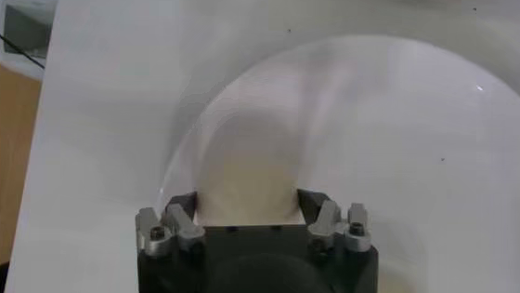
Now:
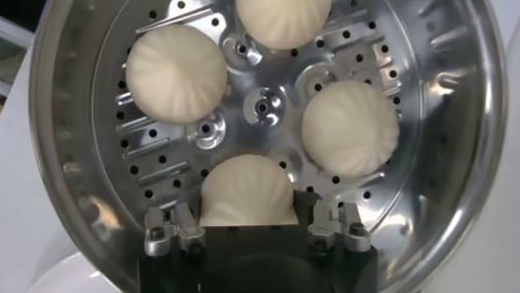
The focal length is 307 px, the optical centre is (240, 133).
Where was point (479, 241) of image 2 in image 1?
out of view
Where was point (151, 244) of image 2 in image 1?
on the gripper
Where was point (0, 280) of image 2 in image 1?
[122, 172]
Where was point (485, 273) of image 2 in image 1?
out of view
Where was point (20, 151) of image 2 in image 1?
out of view
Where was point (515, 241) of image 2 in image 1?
out of view
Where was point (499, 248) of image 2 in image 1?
out of view
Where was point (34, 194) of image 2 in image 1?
[142, 35]
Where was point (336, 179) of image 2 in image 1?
out of view
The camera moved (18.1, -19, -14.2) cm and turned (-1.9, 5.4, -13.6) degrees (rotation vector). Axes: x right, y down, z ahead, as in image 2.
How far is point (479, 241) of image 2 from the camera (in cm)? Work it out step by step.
Match in image 1: out of view, so can't triangulate
Depth: about 42.7 cm
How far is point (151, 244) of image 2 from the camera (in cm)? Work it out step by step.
Match in image 1: it moves with the camera, so can't triangulate
Depth: about 13.7 cm
